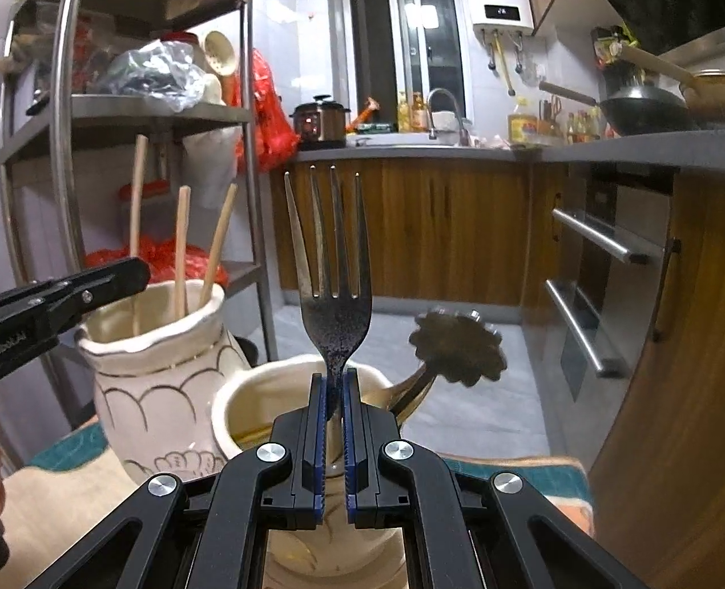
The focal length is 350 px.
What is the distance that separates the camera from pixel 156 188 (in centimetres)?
79.8

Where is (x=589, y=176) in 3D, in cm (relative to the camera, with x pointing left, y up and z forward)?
(-53.9, 27.4, 66.8)

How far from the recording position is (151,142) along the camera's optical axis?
0.871 metres

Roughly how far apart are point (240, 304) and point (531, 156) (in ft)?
4.486

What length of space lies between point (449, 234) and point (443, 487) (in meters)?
1.501

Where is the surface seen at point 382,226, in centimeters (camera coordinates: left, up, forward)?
(-9.0, 30.2, 155.9)

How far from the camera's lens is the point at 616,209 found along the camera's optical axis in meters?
0.536

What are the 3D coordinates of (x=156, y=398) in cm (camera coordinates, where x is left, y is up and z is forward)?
(8.6, -4.4, 12.6)

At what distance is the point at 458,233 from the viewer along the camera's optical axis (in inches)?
58.20

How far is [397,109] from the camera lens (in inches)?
75.20

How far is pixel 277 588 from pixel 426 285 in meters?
1.510

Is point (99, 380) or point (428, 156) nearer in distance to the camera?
point (99, 380)

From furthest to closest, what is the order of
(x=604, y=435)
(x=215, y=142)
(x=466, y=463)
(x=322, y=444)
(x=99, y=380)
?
(x=215, y=142), (x=604, y=435), (x=466, y=463), (x=99, y=380), (x=322, y=444)

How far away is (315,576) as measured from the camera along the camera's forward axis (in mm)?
134

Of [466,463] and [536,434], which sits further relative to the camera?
[536,434]

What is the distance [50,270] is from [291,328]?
1121 millimetres

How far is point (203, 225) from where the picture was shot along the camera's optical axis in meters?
1.155

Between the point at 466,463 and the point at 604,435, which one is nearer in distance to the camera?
the point at 466,463

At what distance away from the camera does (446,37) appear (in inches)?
67.41

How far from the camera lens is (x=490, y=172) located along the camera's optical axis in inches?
52.88

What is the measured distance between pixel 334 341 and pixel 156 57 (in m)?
0.667

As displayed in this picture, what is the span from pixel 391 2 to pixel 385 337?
2069mm

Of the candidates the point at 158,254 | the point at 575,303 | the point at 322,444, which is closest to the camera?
the point at 322,444
